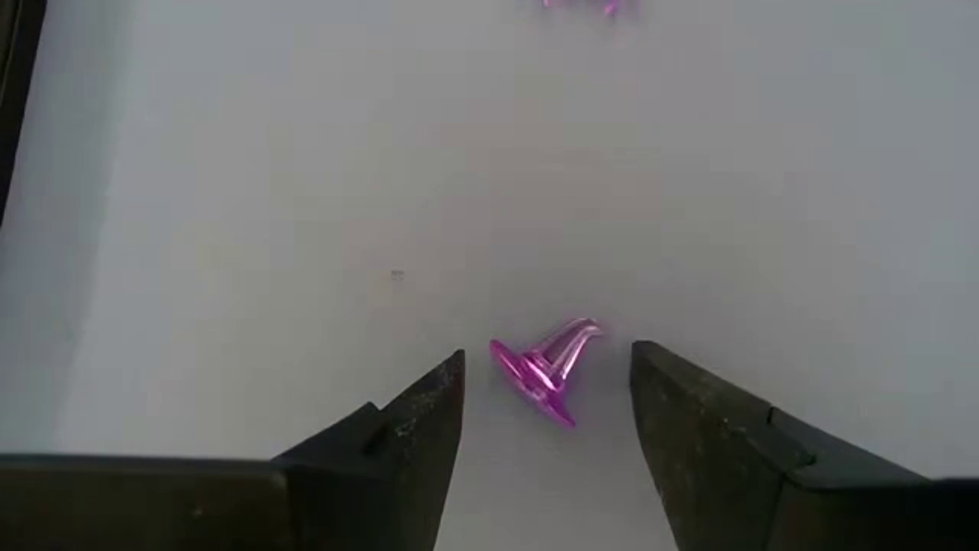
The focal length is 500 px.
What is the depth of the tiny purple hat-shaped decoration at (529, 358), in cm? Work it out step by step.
Physical span: about 1.8 cm
Opposite edges: (489, 346), (570, 370)
Apparent span = sqrt((570 - 489)^2 + (370 - 346)^2) = 84 px
Depth = focal length * physical span / apparent span = 500 * 1.8 / 84 = 10.7 cm
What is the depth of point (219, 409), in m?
0.11
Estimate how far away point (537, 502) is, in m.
0.10
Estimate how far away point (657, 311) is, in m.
0.10
